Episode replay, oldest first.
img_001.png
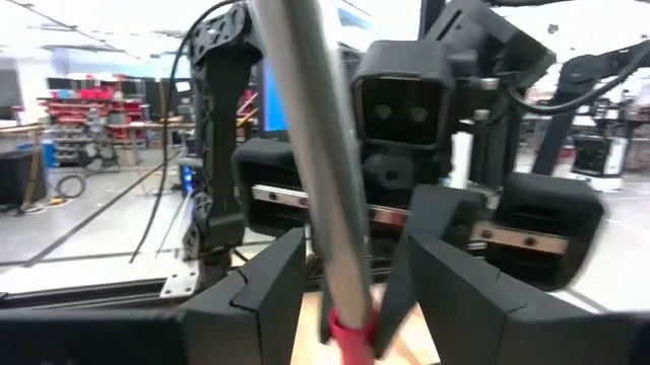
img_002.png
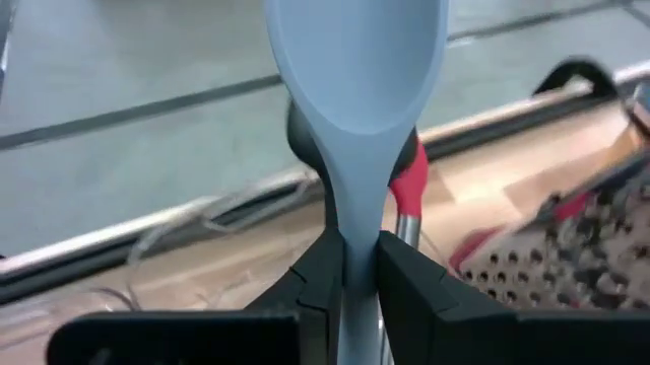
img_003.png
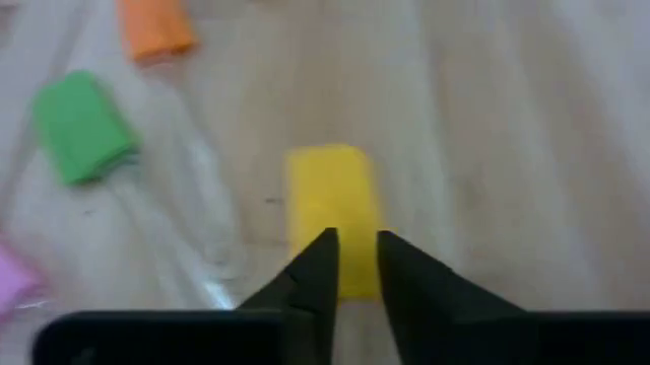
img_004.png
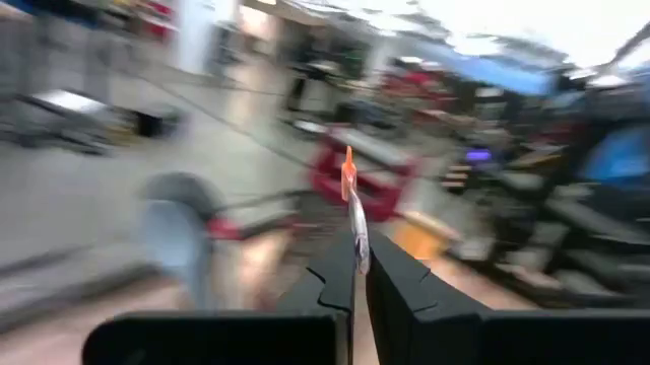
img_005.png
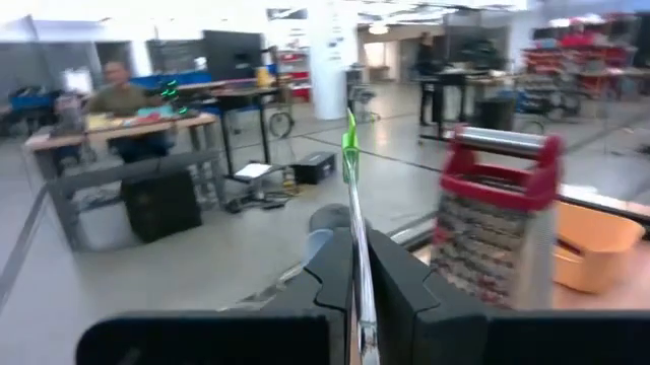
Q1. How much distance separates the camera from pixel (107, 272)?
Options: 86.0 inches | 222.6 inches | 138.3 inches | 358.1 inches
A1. 86.0 inches

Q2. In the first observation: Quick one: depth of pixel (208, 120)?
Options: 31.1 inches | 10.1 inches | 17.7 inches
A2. 17.7 inches

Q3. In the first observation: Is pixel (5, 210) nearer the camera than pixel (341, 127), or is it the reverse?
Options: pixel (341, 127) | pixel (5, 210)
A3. pixel (341, 127)

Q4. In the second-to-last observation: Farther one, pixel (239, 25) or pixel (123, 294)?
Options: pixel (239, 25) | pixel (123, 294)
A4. pixel (239, 25)

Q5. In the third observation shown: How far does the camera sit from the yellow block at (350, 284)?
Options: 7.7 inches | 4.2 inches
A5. 4.2 inches

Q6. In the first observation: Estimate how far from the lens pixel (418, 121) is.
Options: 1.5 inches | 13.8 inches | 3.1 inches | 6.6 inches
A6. 6.6 inches

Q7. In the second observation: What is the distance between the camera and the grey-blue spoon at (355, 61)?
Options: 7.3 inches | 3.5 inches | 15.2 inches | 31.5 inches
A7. 3.5 inches

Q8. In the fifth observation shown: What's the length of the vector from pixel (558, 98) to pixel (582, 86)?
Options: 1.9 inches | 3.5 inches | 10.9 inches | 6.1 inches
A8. 10.9 inches

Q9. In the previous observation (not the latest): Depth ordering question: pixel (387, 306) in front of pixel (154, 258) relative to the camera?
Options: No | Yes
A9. Yes

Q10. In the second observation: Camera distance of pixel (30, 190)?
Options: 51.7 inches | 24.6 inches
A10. 51.7 inches

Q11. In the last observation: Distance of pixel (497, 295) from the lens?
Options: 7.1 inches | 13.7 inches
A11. 13.7 inches

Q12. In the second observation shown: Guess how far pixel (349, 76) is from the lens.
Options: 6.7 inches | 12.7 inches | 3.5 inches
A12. 3.5 inches

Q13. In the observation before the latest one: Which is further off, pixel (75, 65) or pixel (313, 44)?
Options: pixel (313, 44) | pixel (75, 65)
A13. pixel (313, 44)

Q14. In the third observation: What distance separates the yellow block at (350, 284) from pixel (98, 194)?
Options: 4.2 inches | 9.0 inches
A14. 4.2 inches

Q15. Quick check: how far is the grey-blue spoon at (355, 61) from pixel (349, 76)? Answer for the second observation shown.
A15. 0.2 inches

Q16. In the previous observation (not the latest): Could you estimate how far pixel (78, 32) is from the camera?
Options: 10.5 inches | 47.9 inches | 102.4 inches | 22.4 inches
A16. 102.4 inches

